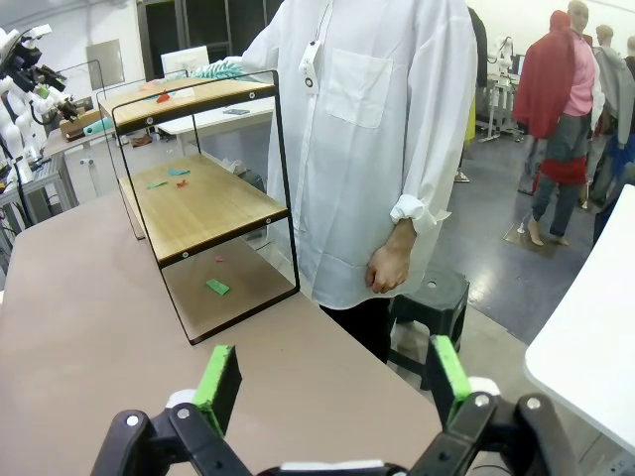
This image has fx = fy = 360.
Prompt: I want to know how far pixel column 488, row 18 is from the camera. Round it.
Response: 374 cm

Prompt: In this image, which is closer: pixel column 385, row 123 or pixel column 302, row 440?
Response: Pixel column 302, row 440

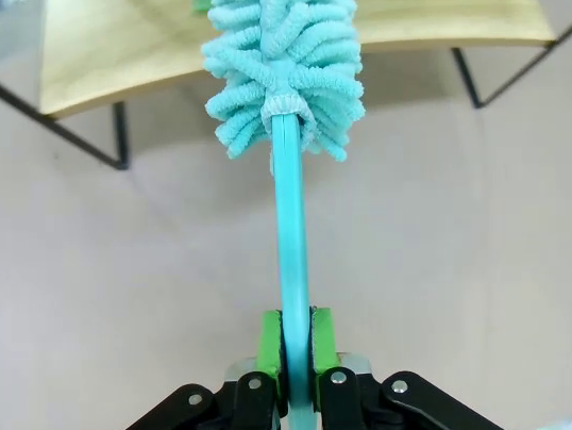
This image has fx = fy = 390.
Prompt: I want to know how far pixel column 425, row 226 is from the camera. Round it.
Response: 38 cm

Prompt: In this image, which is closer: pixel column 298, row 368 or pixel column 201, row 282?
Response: Pixel column 298, row 368

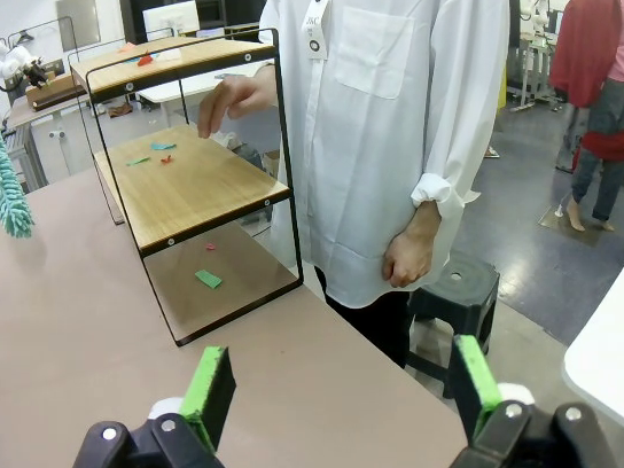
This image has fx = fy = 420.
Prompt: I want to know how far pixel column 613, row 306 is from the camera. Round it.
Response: 51 cm

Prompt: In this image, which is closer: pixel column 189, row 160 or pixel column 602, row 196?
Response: Pixel column 189, row 160

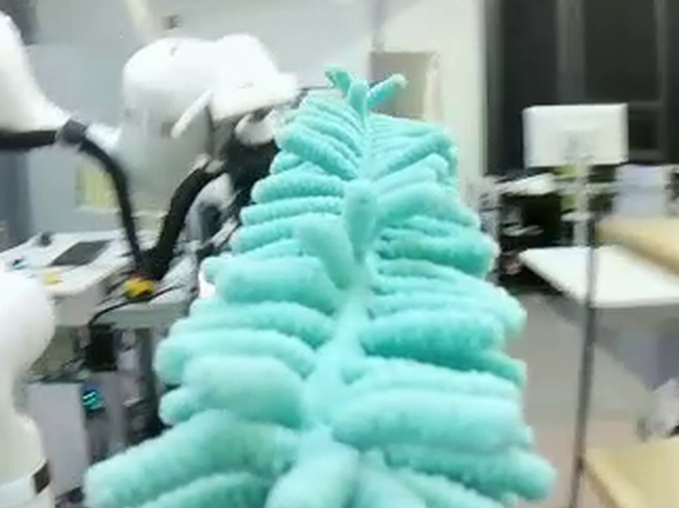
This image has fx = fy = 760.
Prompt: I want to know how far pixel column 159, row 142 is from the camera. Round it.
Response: 77 cm

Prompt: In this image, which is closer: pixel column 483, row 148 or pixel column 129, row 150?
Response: Pixel column 129, row 150

